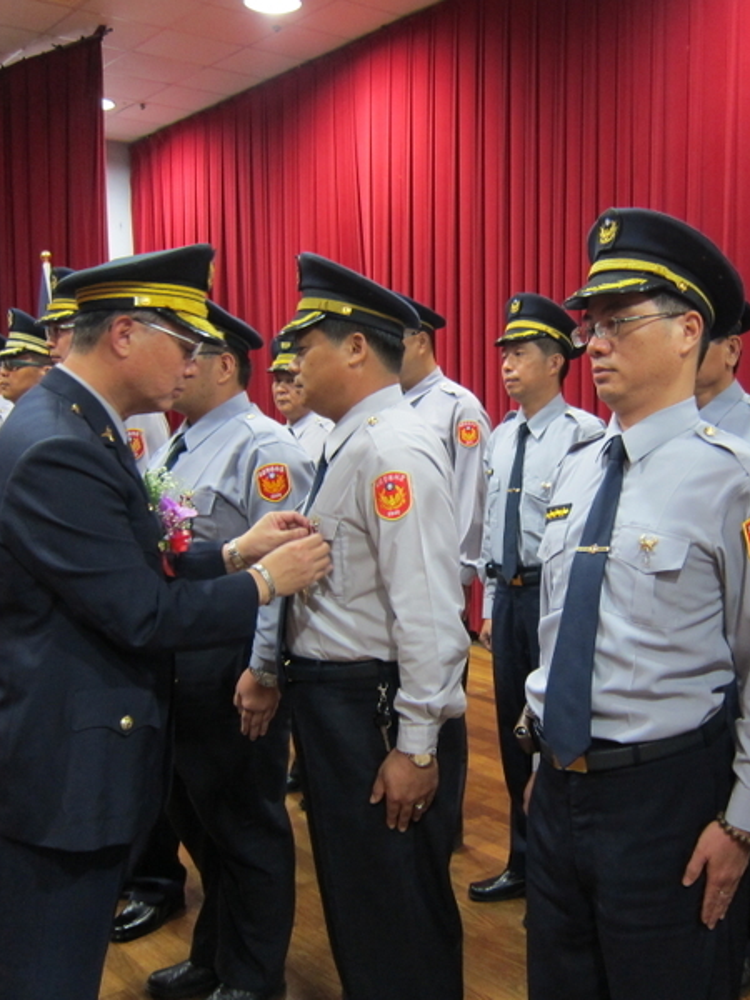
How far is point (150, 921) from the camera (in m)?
2.71
